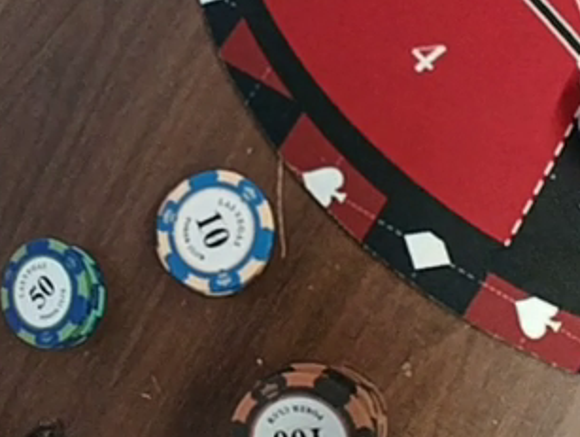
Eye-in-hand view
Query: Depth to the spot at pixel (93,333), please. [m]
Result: In this image, the depth of the spot at pixel (93,333) is roughly 0.231 m.
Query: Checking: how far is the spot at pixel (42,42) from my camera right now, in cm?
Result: The spot at pixel (42,42) is at a depth of 26.1 cm.
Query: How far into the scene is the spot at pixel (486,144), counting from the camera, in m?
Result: From the lens, the spot at pixel (486,144) is about 0.207 m away.
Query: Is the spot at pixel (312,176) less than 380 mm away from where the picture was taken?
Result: Yes
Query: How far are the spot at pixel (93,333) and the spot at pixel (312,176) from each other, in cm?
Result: The segment joining the spot at pixel (93,333) and the spot at pixel (312,176) has a length of 10.1 cm.
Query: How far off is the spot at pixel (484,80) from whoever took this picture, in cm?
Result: The depth of the spot at pixel (484,80) is 21.0 cm.
